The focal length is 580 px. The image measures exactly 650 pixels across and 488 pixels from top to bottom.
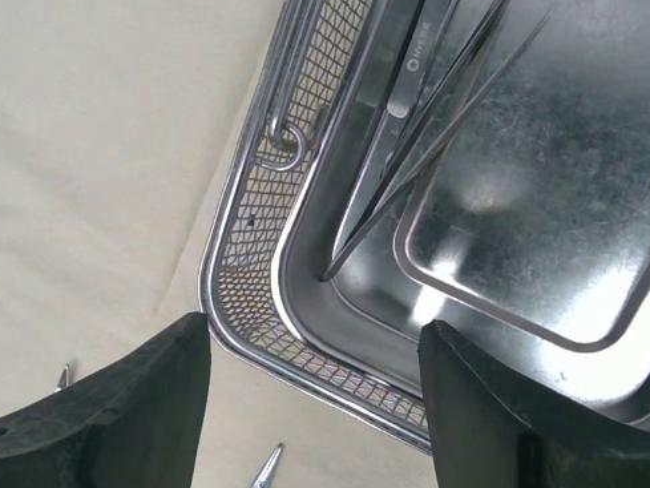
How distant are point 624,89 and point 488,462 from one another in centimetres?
17.2

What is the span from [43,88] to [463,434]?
0.279 m

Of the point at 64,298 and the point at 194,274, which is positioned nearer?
the point at 194,274

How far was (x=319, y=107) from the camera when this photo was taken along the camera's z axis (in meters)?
0.194

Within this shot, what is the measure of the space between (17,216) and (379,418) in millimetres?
229

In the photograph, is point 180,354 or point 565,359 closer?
point 180,354

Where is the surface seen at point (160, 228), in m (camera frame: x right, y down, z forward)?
(-0.080, -0.008, 0.279)

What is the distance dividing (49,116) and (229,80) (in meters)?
0.103

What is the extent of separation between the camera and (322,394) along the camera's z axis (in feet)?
0.623

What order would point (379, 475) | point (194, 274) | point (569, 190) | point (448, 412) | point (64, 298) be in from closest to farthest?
1. point (448, 412)
2. point (569, 190)
3. point (379, 475)
4. point (194, 274)
5. point (64, 298)

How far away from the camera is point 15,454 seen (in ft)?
0.194

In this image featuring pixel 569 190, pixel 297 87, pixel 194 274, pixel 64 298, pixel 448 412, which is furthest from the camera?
pixel 64 298

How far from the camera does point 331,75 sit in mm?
192

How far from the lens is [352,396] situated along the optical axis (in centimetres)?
18.9

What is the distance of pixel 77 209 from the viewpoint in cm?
29.3

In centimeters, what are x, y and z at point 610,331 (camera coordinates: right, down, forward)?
(10.9, 3.3, 21.7)

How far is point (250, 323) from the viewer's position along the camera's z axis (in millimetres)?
201

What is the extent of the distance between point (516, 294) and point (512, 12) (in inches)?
4.22

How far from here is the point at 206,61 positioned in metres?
0.264

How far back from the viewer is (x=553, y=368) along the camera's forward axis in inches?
8.88

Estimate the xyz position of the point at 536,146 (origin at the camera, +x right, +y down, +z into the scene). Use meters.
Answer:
(0.080, -0.037, 0.219)

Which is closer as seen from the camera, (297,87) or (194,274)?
(297,87)

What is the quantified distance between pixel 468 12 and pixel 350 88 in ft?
0.203
